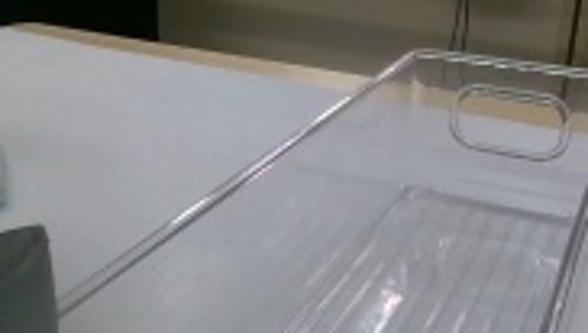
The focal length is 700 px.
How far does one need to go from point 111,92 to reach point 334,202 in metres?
0.28

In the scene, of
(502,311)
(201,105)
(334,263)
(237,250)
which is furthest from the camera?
(201,105)

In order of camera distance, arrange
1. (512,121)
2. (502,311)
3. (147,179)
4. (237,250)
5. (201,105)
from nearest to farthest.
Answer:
1. (237,250)
2. (502,311)
3. (512,121)
4. (147,179)
5. (201,105)

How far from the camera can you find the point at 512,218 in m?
0.33

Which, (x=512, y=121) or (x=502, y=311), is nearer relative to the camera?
(x=502, y=311)

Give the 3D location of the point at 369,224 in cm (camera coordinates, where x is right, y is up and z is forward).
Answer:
(3.6, -2.7, 32.5)

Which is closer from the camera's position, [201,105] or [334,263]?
[334,263]

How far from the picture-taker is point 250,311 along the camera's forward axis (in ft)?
0.77

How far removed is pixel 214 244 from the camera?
20.4 centimetres

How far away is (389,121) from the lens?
319mm

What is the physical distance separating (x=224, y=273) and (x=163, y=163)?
19.6cm

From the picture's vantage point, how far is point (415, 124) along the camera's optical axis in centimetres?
34.4

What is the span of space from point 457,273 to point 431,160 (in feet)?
0.24

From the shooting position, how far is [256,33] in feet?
5.89

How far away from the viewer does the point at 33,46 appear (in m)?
0.61

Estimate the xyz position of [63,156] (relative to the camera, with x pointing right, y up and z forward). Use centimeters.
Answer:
(-13.2, 0.5, 41.0)

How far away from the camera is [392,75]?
30.9 cm

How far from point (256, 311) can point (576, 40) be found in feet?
4.65

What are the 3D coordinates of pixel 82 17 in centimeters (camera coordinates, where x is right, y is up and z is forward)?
(-44.4, 31.2, 152.5)

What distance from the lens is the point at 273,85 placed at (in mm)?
513

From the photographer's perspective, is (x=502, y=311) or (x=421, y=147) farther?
(x=421, y=147)

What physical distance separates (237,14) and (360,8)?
334 millimetres

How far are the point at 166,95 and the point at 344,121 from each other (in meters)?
0.26
